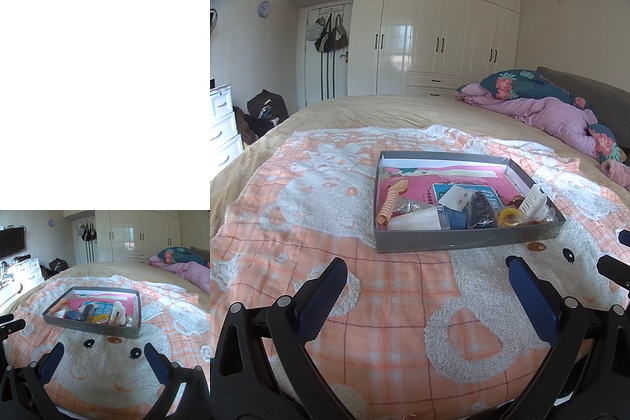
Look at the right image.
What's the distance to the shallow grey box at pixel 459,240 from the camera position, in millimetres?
246mm
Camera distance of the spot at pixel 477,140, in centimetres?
52.3cm
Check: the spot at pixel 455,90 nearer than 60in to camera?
no
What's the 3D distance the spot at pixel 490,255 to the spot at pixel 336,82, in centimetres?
341.0cm
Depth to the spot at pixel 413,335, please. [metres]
0.163m
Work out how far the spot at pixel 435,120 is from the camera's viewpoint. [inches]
32.6in
